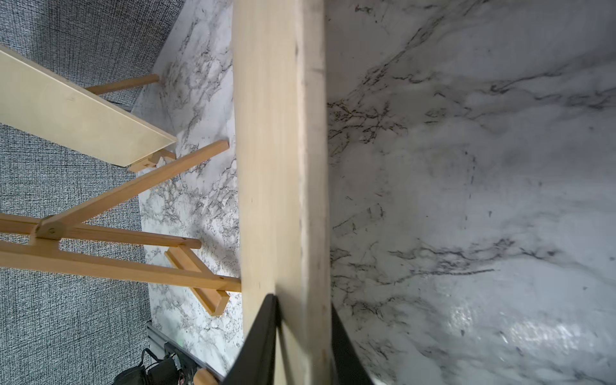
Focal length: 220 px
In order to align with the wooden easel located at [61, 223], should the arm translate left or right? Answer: Left
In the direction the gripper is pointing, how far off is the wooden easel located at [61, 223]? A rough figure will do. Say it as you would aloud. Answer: Eleven centimetres
